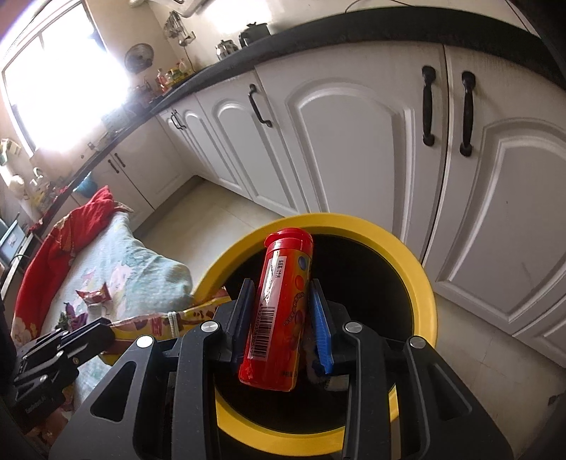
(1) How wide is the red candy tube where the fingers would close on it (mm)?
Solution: around 27 millimeters
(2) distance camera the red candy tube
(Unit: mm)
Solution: around 101 millimeters
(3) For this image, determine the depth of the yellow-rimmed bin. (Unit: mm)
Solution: around 157 millimeters
